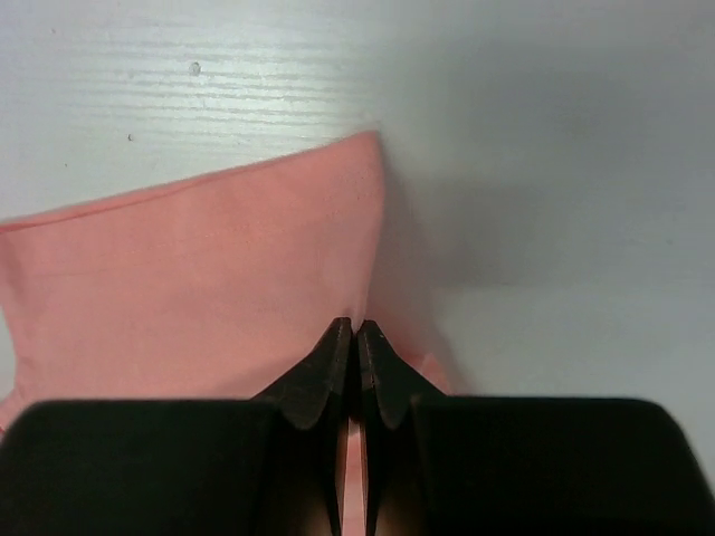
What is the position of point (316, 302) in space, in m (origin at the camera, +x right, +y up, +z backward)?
(-0.016, -0.016, -0.196)

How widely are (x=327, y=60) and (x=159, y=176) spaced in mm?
82

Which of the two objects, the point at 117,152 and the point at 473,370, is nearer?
the point at 117,152

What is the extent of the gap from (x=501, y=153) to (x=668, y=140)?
6.4 cm

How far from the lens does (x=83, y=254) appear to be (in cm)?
18.9

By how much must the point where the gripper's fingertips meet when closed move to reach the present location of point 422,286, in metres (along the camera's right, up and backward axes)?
(0.030, 0.012, -0.041)

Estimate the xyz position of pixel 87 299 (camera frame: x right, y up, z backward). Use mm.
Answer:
(-120, -15, -196)

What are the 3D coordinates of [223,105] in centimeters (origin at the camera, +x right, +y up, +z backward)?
(-5.0, 6.1, -16.8)

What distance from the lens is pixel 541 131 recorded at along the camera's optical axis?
0.167 meters

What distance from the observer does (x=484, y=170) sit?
6.79 inches

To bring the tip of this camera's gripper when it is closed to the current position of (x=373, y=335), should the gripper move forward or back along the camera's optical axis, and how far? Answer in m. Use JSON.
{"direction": "back", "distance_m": 0.028}

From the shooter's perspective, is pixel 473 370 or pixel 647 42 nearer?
pixel 647 42

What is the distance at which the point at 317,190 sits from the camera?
0.583ft

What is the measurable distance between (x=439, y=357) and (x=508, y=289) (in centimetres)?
4.4

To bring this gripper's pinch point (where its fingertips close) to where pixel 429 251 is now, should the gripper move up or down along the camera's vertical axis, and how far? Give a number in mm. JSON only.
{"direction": "up", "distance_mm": 27}

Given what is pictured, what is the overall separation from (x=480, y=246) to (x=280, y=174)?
87 millimetres

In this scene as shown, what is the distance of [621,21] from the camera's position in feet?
0.504

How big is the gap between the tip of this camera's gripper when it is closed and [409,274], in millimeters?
49

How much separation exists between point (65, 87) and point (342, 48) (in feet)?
0.353

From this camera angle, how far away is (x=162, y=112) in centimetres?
16.9

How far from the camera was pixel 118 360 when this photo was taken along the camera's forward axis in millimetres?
205

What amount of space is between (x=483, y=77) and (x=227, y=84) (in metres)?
0.095

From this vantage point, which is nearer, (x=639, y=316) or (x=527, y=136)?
(x=527, y=136)

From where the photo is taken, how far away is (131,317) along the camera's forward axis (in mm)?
198

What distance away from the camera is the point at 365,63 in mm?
161
